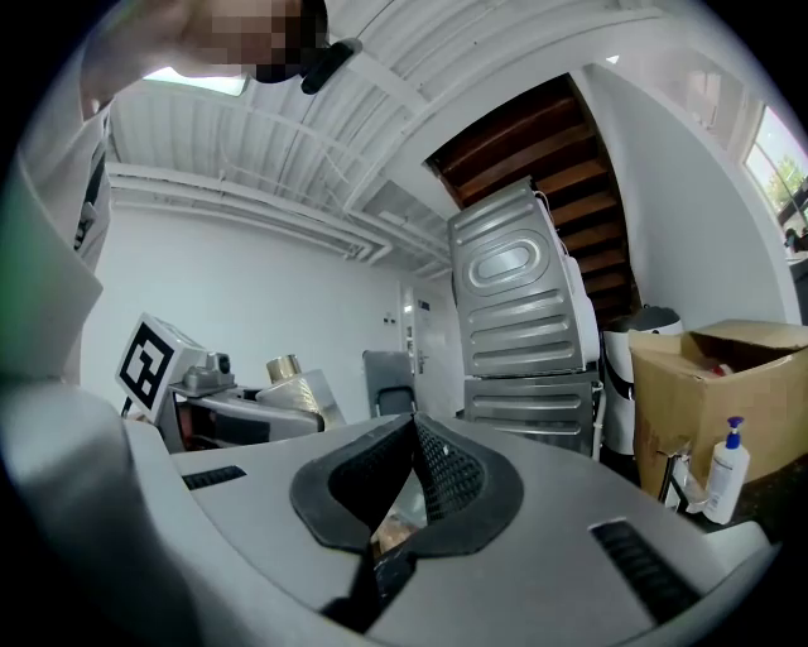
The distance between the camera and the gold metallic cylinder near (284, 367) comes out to 14.7 cm.
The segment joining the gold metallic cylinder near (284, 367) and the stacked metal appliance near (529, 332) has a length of 72.5 cm.
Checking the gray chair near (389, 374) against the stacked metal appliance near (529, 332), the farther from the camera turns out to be the gray chair.
